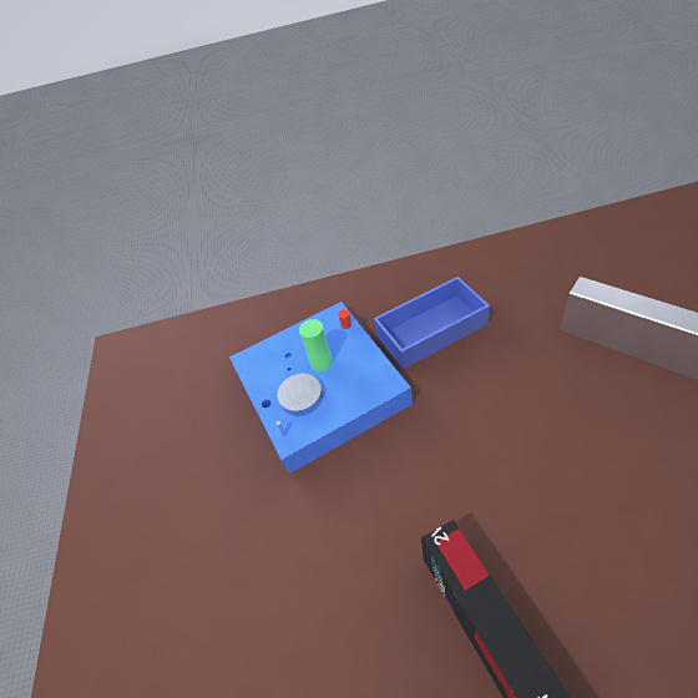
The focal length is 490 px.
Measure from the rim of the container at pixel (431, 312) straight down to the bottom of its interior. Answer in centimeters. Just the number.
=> 3.0
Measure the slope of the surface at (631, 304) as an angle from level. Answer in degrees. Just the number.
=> 1
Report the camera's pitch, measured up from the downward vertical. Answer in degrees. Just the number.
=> 40
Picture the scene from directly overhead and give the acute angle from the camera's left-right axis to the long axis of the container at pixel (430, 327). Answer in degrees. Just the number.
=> 28
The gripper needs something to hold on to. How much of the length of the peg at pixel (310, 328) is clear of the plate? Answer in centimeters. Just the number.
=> 6.1
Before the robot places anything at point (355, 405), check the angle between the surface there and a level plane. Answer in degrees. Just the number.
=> 0
